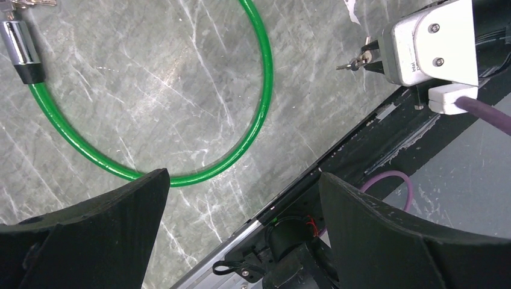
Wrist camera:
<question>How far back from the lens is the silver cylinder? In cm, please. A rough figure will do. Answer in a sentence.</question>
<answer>I'd say 25 cm.</answer>
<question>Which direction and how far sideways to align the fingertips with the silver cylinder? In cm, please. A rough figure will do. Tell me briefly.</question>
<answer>22 cm left, roughly.</answer>
